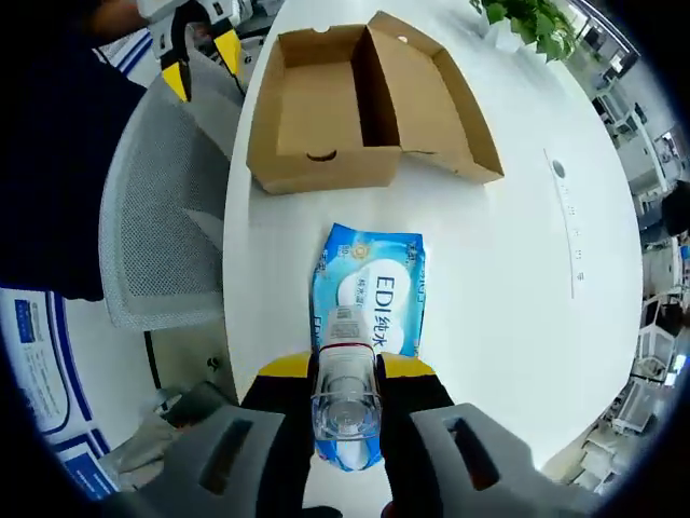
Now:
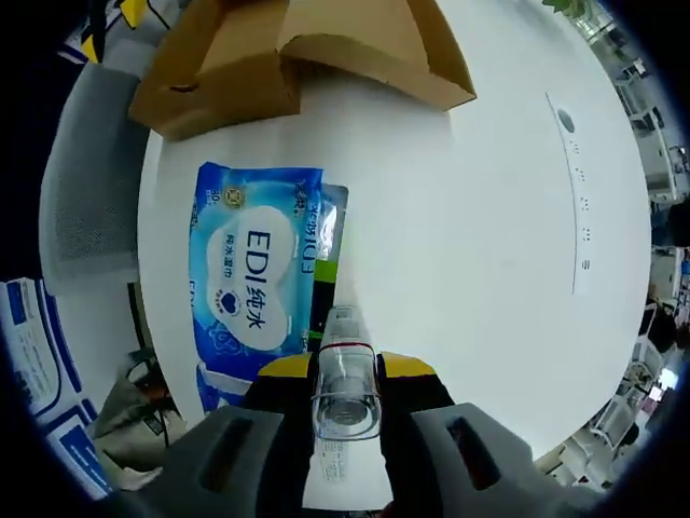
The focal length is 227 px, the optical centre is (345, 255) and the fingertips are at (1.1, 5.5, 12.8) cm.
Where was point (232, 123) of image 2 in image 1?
[333, 188]
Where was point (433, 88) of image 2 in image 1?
[483, 176]
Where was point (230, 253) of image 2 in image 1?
[361, 292]
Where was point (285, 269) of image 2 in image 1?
[403, 302]
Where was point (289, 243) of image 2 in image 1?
[407, 284]
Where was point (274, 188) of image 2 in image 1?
[392, 246]
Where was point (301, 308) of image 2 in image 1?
[414, 329]
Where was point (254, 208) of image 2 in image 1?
[379, 260]
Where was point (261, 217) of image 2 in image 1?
[386, 267]
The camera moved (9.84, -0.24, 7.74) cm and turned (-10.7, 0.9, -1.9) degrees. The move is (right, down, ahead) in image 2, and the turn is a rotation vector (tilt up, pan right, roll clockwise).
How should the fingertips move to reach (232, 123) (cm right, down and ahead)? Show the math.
In image 1: (333, 188)
Lens distortion: too large to triangulate
Depth ≈ 18.1 cm
Right of the camera ≈ -11.5 cm
Down from the camera ≈ -13.3 cm
From the fingertips = (right, down, depth) - fingertips = (-11.5, -13.3, 18.1) - (1.1, 5.5, 12.8) = (-12.6, -18.8, 5.3) cm
If I closed now, would that point be between the fingertips? no
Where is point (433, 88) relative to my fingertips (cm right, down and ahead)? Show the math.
In image 1: (483, 176)
Lens distortion: too large to triangulate
Depth ≈ 13.3 cm
Right of the camera ≈ 6.9 cm
Down from the camera ≈ -13.1 cm
From the fingertips = (right, down, depth) - fingertips = (6.9, -13.1, 13.3) - (1.1, 5.5, 12.8) = (5.8, -18.6, 0.5) cm
If I closed now, would that point be between the fingertips? no
